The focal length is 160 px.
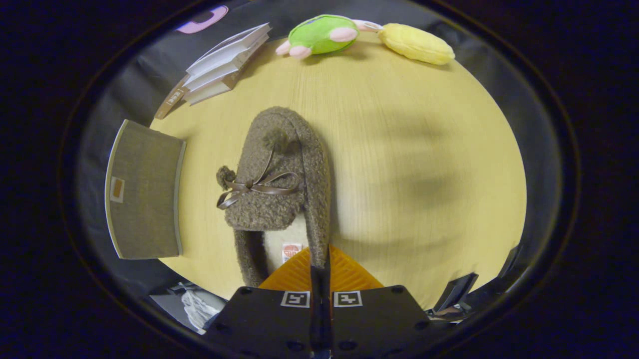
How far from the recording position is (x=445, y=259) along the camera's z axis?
14.5 centimetres

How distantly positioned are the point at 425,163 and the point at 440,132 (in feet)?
0.228

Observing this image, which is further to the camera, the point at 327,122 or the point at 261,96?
the point at 261,96

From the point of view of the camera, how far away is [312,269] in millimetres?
103

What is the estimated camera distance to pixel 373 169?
0.178 meters

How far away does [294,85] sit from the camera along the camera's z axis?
22.2 cm

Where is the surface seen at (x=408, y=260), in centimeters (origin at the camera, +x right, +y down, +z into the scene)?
(9.8, 9.9, 15.2)

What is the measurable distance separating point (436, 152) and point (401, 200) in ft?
0.300

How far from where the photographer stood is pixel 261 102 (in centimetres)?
22.6

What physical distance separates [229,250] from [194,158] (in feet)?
0.667

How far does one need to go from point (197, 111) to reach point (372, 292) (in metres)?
0.475

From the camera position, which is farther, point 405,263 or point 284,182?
point 405,263

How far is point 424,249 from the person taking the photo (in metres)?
0.152

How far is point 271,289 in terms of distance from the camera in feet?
0.248

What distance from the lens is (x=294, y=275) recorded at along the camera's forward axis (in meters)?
0.093

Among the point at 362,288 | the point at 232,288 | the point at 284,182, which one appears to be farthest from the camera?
the point at 232,288

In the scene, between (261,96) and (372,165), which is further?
(261,96)

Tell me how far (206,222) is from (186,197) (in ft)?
0.266

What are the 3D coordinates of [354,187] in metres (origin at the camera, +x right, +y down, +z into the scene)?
(0.034, 0.002, 0.177)

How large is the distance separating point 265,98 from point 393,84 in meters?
0.214

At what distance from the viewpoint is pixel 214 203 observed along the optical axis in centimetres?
20.6

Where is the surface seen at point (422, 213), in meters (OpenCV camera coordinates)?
(0.114, 0.036, 0.161)

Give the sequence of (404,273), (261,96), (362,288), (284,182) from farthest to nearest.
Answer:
(261,96), (404,273), (284,182), (362,288)
